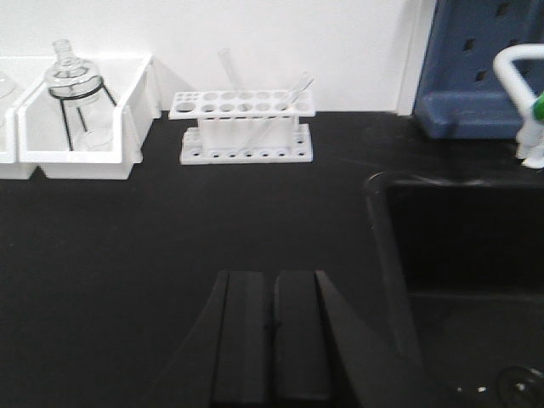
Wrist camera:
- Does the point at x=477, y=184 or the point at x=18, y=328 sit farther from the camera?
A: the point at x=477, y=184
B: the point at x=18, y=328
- A
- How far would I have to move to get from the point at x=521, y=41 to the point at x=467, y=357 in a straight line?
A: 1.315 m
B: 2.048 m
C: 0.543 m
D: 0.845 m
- C
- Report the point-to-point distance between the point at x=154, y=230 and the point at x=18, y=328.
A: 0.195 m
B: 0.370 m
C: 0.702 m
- A
